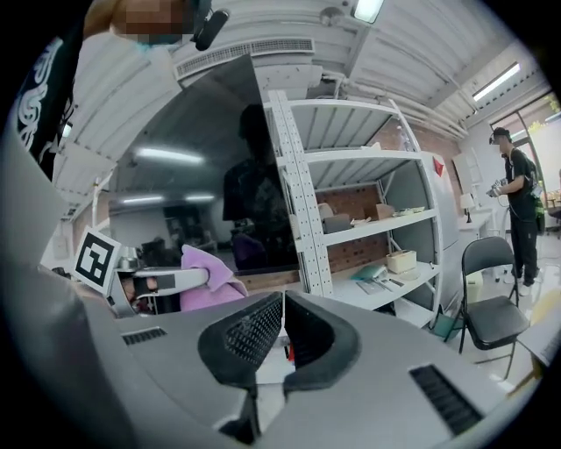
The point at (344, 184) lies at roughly 134.4 cm from the camera.
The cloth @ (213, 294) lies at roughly 18.7 cm from the camera.
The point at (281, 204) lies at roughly 28.2 cm from the camera.
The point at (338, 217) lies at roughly 68.8 cm from the camera.
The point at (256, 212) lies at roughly 28.6 cm from the camera.
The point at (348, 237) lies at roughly 65.3 cm from the camera.
